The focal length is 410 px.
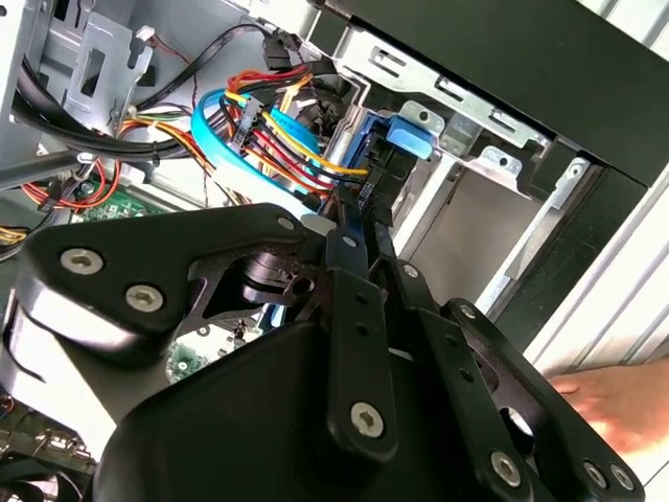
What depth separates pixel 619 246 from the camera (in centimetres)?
34.9

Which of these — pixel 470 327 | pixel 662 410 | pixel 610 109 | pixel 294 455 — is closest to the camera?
pixel 294 455

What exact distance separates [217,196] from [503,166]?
0.732ft

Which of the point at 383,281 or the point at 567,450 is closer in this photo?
the point at 567,450

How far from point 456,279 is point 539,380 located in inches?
5.47

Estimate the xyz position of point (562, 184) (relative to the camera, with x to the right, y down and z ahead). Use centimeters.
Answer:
(8.6, -2.4, 15.4)

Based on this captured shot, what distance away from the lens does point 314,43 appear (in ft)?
0.450

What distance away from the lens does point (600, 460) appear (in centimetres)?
8.5

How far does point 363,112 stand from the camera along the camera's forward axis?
165 mm

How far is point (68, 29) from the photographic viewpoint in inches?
10.77

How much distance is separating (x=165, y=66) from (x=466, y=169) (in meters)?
0.229

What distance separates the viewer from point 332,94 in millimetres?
258

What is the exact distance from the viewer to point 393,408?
69 millimetres

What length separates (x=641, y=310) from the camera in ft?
1.213

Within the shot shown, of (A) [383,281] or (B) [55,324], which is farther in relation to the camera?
(A) [383,281]

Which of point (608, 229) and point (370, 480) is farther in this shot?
point (608, 229)

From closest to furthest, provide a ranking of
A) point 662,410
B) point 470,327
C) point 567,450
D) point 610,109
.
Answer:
point 567,450
point 470,327
point 610,109
point 662,410

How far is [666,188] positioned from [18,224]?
52.0 cm

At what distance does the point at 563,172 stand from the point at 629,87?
33 millimetres

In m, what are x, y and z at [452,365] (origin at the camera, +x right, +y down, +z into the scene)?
(0.025, 0.024, 0.086)

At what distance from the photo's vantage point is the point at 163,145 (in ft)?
0.838

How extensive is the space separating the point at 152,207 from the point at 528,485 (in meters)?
0.310

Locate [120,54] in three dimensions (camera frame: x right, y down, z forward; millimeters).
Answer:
(-123, -112, 237)
